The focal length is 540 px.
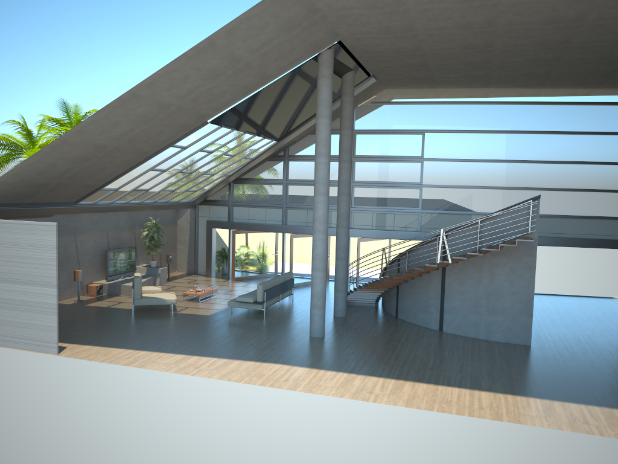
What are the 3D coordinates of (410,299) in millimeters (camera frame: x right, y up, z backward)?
(2824, -1869, -14861)

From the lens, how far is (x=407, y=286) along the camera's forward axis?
14968 mm

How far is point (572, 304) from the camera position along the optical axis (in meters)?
18.2

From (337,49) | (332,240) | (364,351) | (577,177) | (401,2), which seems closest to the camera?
(401,2)

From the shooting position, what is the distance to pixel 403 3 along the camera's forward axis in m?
10.0

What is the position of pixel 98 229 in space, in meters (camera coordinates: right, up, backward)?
(-7.01, 0.07, -17.78)

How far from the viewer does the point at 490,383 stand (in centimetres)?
1026

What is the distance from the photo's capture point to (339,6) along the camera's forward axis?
406 inches

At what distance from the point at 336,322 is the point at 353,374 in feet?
13.5

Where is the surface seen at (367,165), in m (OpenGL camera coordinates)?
(2.06, 2.33, -18.89)

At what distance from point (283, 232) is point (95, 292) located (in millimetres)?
6752

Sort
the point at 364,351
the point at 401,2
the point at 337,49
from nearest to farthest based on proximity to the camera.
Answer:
the point at 401,2 → the point at 364,351 → the point at 337,49

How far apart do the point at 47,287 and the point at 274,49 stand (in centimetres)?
690

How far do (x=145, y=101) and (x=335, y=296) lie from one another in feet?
24.8

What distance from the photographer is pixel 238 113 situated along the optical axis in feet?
45.9

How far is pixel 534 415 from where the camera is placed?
882 centimetres

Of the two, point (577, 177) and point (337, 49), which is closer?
point (337, 49)

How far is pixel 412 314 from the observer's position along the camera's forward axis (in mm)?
14804

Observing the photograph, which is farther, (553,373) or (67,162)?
(67,162)

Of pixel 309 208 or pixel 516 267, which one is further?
pixel 309 208

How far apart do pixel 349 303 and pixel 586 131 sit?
31.5 feet

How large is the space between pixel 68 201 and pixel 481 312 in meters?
11.3

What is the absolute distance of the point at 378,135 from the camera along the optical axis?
736 inches
